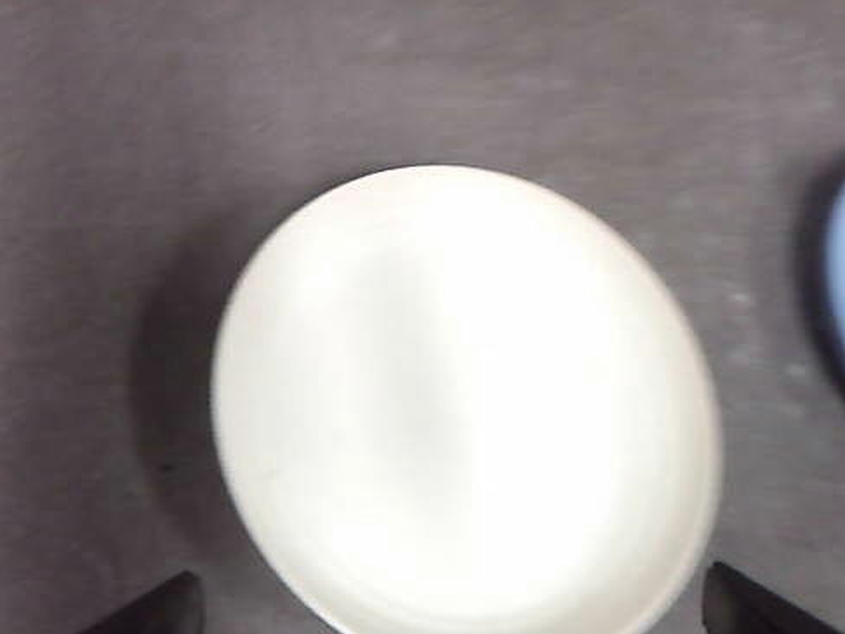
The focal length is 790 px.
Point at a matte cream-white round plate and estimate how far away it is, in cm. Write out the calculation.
Location: (468, 419)
Edge pixels: (217, 441), (715, 408)
Size in pixels = sqrt((715 - 217)^2 + (441 - 408)^2) = 499 px
True size: about 20.1 cm
Depth = focal length * true size / size in pixels = 790 * 20.1 / 499 = 31.8 cm
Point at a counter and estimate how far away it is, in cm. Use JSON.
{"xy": [63, 191], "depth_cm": 30.0}
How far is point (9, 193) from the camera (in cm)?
29.4
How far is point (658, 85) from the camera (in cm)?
40.9
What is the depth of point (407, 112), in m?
0.36
